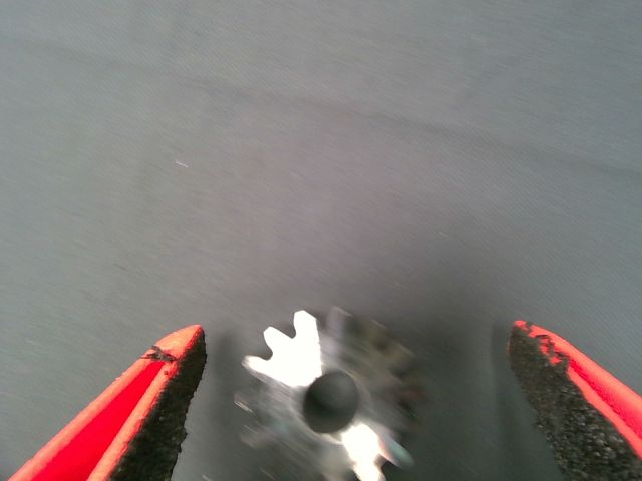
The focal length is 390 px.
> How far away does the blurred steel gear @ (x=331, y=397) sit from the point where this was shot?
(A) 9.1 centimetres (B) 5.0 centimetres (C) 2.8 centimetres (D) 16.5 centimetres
A
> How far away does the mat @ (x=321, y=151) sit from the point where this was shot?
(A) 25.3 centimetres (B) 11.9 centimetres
B
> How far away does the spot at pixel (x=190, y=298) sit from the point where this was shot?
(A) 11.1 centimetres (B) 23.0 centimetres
A
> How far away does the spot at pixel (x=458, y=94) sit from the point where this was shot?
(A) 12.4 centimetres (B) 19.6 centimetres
A
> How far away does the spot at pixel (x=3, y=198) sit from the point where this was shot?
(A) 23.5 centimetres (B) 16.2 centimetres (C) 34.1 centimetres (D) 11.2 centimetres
D
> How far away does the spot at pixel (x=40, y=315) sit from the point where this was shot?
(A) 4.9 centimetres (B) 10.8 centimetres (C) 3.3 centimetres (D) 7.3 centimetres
B
